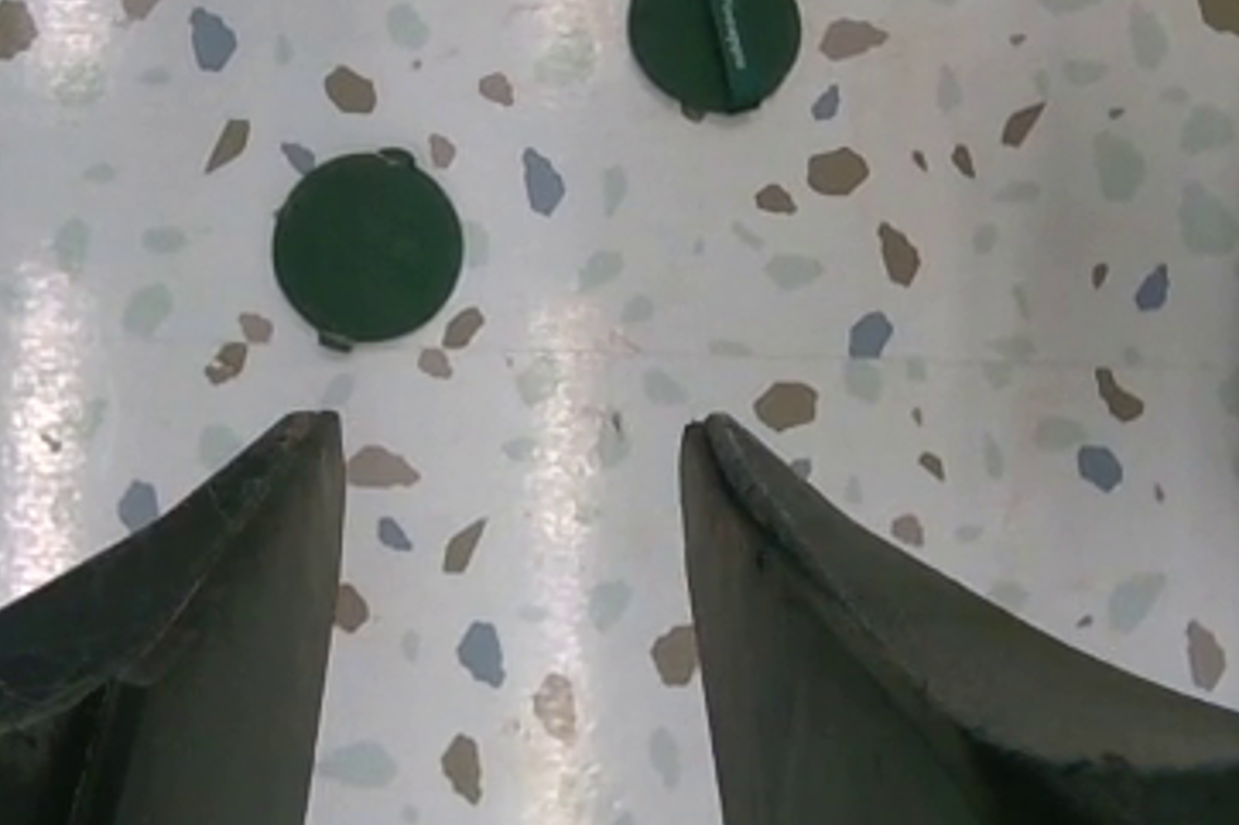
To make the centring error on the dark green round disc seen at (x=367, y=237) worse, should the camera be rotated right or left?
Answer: right
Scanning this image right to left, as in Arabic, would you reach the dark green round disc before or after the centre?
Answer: after
